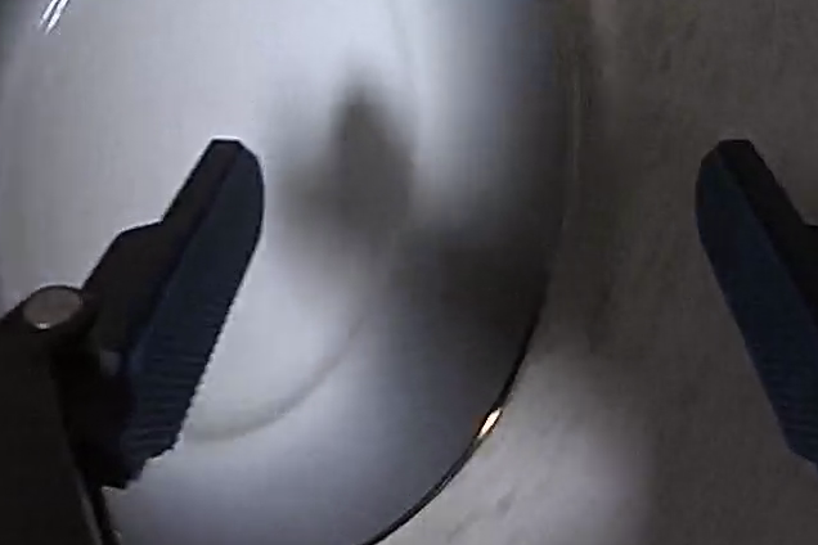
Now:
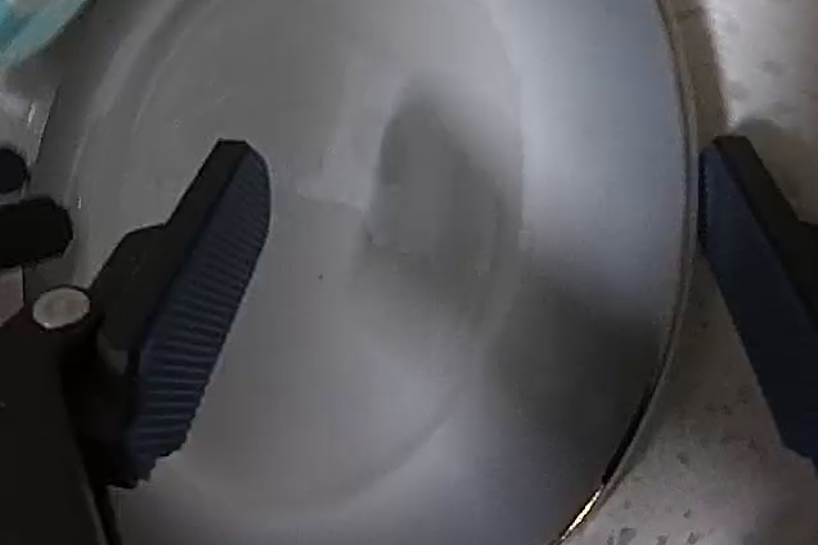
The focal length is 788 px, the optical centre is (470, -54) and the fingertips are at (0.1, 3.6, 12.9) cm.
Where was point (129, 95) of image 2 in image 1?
[18, 128]
